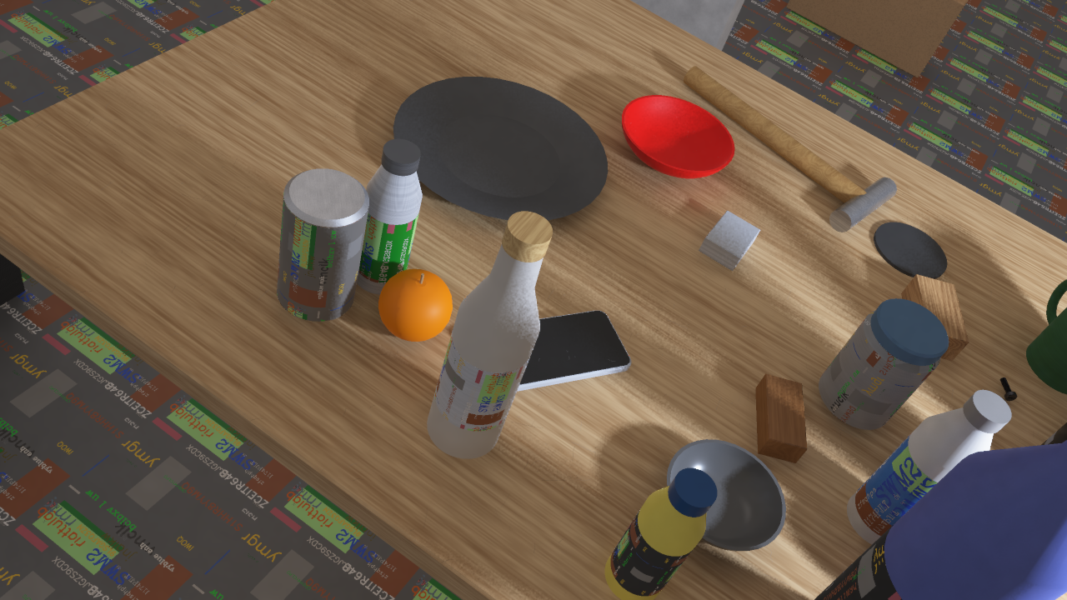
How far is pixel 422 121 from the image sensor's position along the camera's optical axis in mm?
1010

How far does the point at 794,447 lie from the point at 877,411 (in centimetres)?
9.4

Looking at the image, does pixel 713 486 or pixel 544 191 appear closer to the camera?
pixel 713 486

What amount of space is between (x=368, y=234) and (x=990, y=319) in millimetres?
683

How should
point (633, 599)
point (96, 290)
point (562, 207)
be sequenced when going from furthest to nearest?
point (562, 207) → point (96, 290) → point (633, 599)

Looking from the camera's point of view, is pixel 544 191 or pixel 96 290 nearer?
pixel 96 290

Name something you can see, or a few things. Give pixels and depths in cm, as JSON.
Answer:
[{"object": "bottle", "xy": [390, 215], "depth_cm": 78.2}, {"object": "block", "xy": [780, 418], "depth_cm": 83.8}]

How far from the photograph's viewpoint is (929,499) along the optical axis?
575 mm

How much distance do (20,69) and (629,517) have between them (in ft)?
6.63

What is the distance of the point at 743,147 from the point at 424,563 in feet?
2.17

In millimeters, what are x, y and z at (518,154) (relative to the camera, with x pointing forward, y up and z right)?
(1024, 156, -17)

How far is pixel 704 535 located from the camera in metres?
0.76

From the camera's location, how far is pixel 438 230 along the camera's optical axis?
0.93 meters

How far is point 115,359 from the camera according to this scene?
174.6cm

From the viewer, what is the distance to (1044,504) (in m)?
0.51

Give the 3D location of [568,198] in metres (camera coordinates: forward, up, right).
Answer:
(0.982, 0.104, 0.036)

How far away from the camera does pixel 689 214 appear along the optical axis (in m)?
1.03

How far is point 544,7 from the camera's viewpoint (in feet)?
4.08
